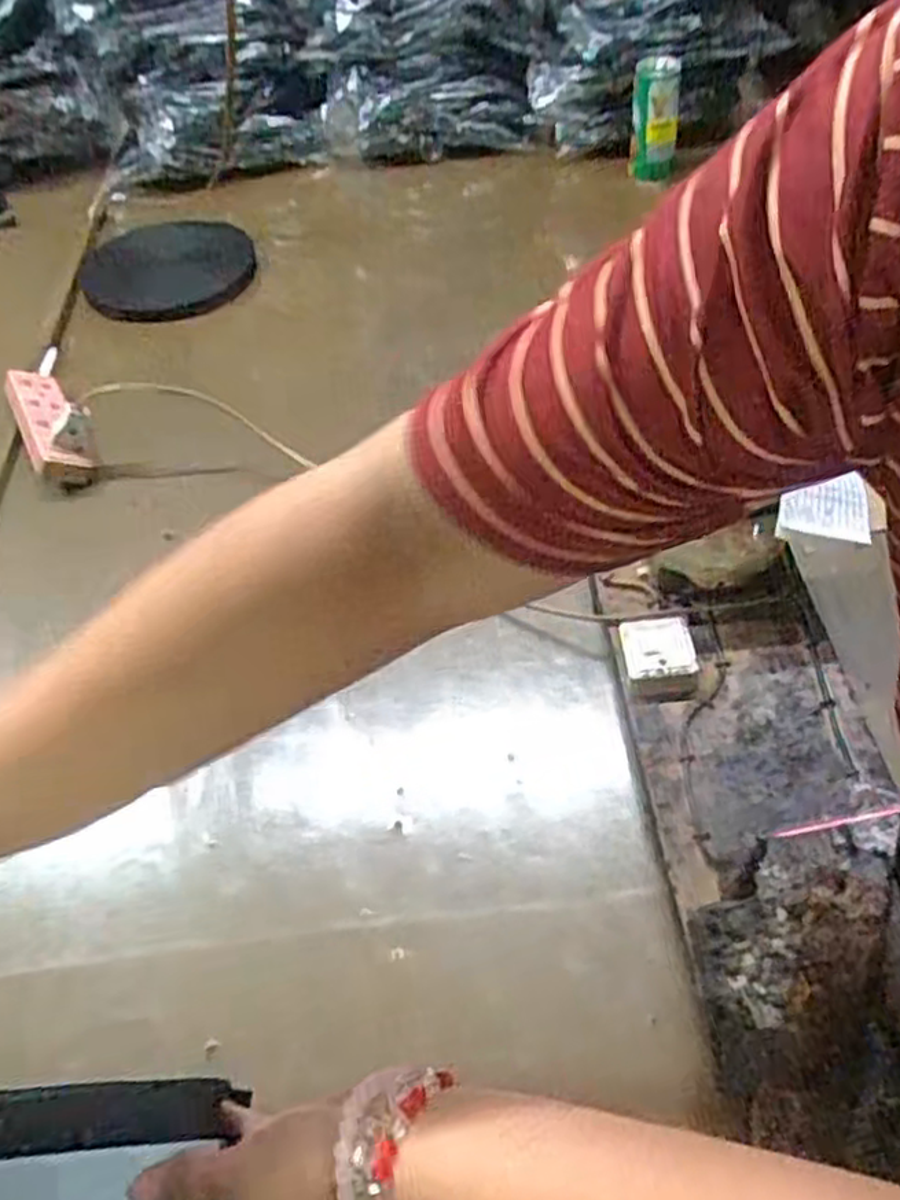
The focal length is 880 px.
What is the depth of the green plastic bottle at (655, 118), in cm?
103.0
